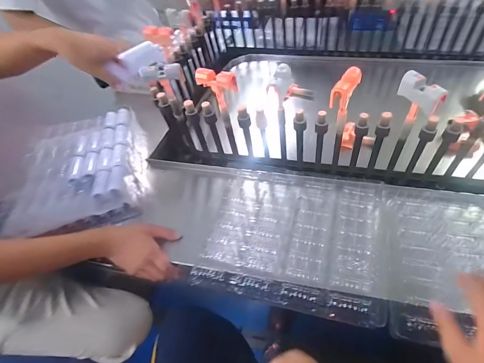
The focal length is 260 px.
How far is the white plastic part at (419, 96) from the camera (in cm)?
40.7
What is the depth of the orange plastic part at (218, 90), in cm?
47.9
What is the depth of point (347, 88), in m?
0.43
